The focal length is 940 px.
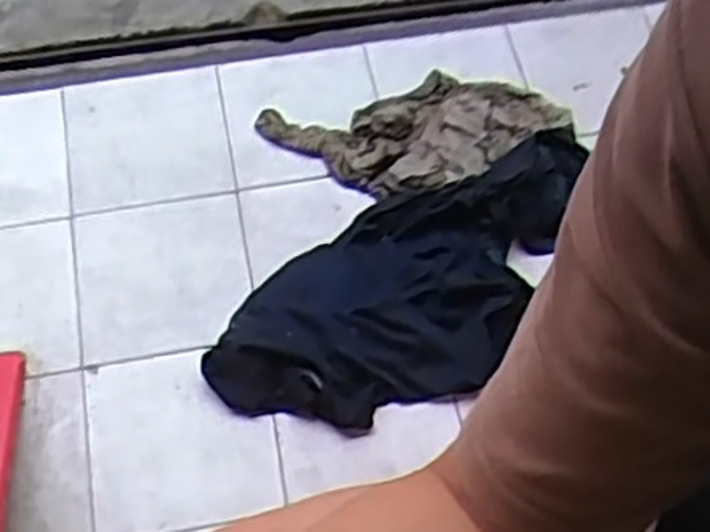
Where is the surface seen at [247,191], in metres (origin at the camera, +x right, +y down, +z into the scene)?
(-0.133, -0.092, 1.169)

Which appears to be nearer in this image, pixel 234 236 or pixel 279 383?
pixel 279 383

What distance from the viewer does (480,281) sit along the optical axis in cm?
107.1

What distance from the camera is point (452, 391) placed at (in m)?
1.028

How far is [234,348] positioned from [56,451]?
215mm

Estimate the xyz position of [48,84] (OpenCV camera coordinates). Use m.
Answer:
(-0.412, -0.245, 1.275)

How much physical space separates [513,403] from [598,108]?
3.184 ft

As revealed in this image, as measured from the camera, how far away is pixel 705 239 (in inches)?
10.94

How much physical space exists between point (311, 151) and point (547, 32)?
1.277 ft

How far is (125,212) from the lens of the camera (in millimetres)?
1155

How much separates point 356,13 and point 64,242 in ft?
1.763

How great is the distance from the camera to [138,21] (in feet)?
4.517

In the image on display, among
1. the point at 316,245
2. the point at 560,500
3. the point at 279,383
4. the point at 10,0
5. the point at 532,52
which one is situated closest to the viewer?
the point at 560,500

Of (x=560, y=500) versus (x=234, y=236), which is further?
(x=234, y=236)

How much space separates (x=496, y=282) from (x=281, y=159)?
1.047ft

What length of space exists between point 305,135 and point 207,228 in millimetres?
176

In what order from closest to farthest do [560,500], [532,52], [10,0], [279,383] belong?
[560,500] → [279,383] → [532,52] → [10,0]

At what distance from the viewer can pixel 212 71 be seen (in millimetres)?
1269

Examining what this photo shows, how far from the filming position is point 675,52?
0.278 meters

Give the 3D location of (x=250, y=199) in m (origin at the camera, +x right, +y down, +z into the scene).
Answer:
(-0.128, -0.082, 1.164)

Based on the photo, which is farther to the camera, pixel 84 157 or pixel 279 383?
pixel 84 157

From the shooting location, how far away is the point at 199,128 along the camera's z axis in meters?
1.204

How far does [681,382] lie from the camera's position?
0.311 metres
